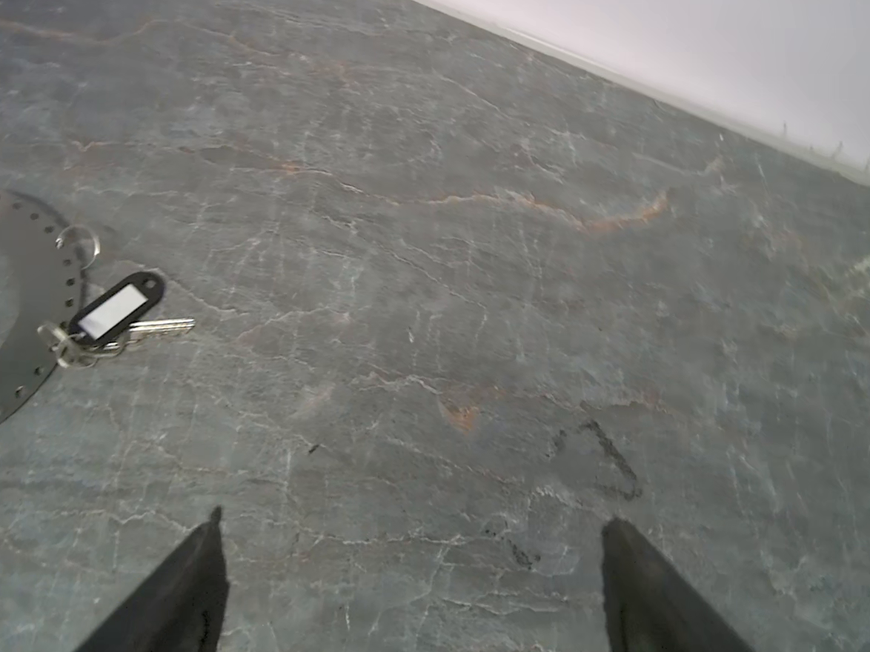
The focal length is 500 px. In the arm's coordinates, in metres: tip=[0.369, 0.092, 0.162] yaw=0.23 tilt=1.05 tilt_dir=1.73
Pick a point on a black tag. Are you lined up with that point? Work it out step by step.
Black tag: pixel (117, 307)
Going straight down, the gripper lands at: (367, 592)
Error right in the image ≈ -0.138 m
Error up in the image ≈ 0.116 m
Image right, in the arm's axes = (cos(yaw), sin(yaw)) = (cos(0.23), sin(0.23)) = (0.974, 0.228)
Image up, in the arm's axes = (-sin(yaw), cos(yaw)) = (-0.228, 0.974)
Move = error right × image right + error up × image up = -0.138 × (0.974, 0.228) + 0.116 × (-0.228, 0.974) = (-0.161, 0.082) m
Goal = tip + move = (0.369, 0.092) + (-0.161, 0.082) = (0.208, 0.174) m
Length of the move = √((-0.161)² + 0.082²) = 0.181 m
Lined up (within 0.02 m)? 0.181 ≥ 0.02, so no
